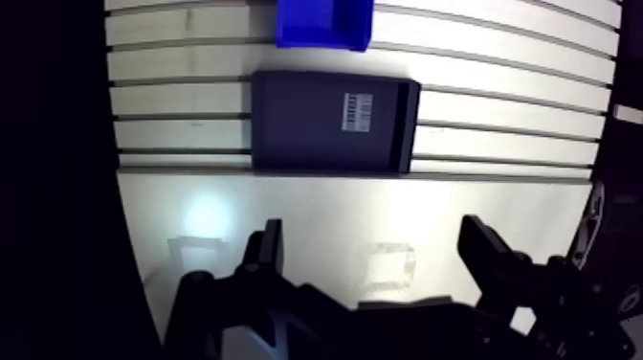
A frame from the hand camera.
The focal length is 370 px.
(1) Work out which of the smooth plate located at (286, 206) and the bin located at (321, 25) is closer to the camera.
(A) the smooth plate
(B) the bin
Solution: B
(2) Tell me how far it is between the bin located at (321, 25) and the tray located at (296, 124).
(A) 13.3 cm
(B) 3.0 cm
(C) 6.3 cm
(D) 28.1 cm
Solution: A
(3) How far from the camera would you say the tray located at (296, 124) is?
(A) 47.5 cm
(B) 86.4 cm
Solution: A
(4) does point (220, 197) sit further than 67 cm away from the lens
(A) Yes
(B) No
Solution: B
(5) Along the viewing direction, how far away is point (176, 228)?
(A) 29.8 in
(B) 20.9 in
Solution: B
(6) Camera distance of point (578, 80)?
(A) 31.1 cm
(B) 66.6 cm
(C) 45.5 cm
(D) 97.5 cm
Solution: C
